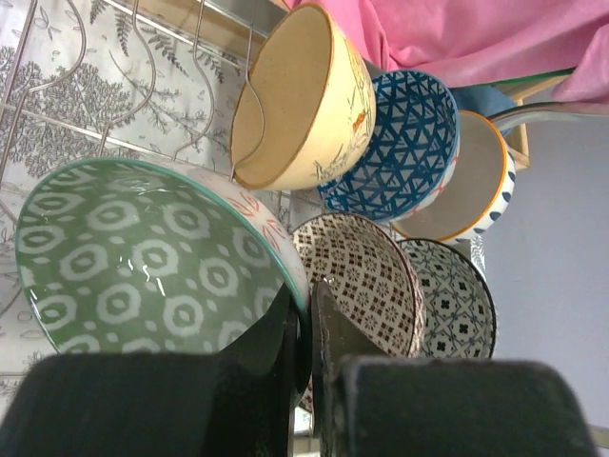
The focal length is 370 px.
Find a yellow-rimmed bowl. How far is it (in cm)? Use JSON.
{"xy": [309, 78], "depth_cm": 22.6}
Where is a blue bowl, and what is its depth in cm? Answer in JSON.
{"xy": [420, 109], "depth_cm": 25.1}
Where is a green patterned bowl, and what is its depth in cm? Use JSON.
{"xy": [140, 257], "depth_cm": 17.2}
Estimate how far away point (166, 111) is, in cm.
27.6
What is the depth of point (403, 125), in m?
0.261
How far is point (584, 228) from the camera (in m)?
0.472
